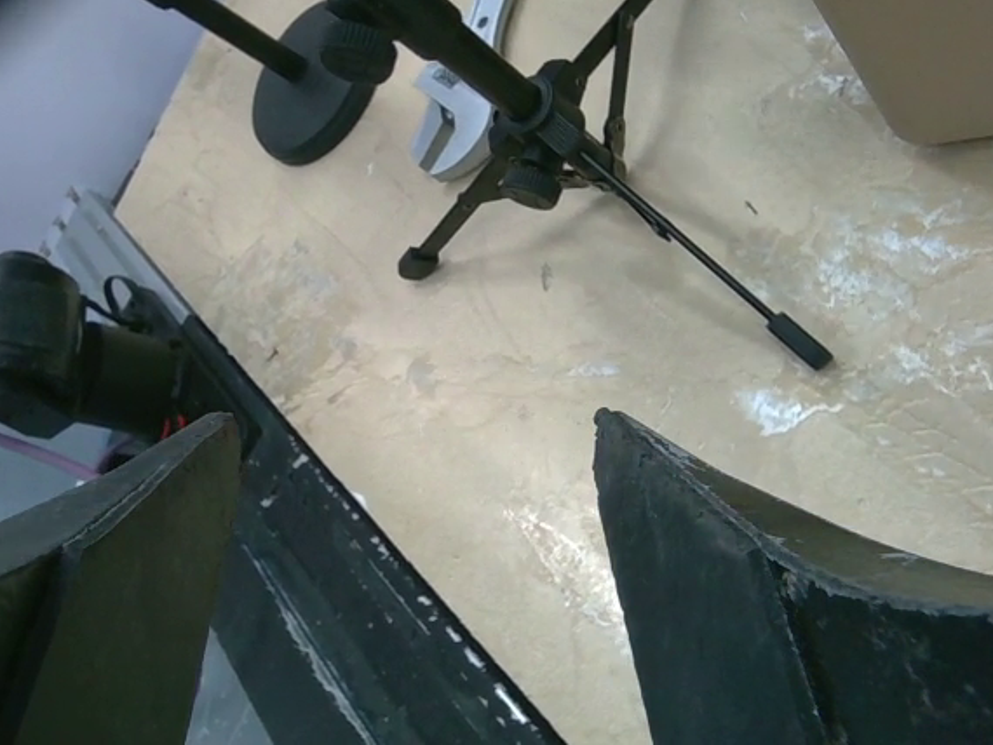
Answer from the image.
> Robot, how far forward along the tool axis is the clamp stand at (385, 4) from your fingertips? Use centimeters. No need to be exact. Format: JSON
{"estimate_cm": 12}
